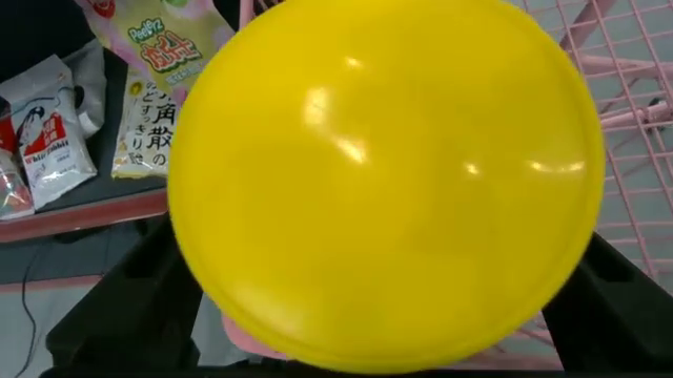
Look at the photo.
1. depth of the spot at column 144, row 90
Round it.
51 centimetres.
2. whats closer to the camera the spot at column 585, row 25 or the spot at column 92, row 120
The spot at column 585, row 25.
3. How far from the spot at column 92, row 120 is the spot at column 590, row 291? Round it.
65 centimetres.
4. Could you estimate how far the spot at column 590, row 291 is from the camera? Round it.
8 centimetres.
5. please estimate depth for the spot at column 93, row 170
Round it.
53 centimetres.
6. Estimate depth: the spot at column 99, row 237. Round it.
106 centimetres.
